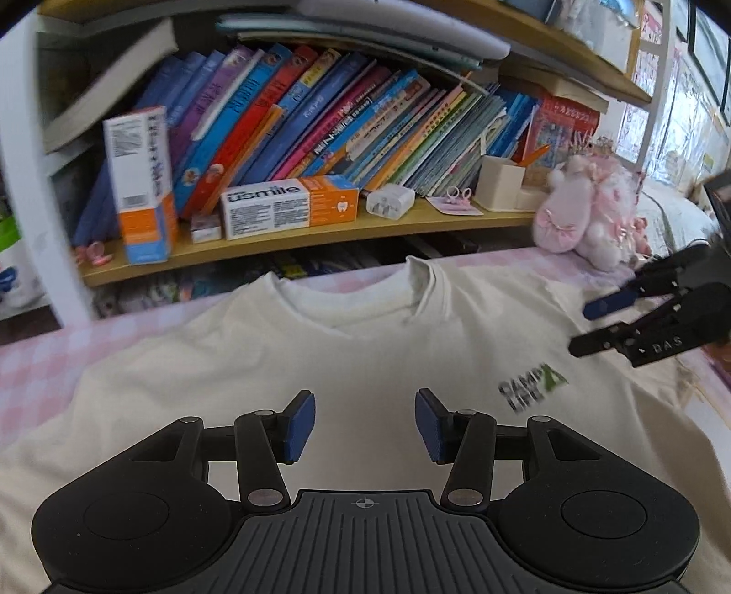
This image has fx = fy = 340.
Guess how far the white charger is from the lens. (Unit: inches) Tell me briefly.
Around 14.7 inches.
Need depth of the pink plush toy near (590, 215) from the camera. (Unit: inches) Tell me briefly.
It's 16.2 inches away.
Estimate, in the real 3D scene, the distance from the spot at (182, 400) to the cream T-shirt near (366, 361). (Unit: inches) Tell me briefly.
About 5.6 inches.
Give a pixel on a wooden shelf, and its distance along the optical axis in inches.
(320, 233), 13.6 inches
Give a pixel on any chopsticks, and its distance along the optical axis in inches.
I can't see the chopsticks here.
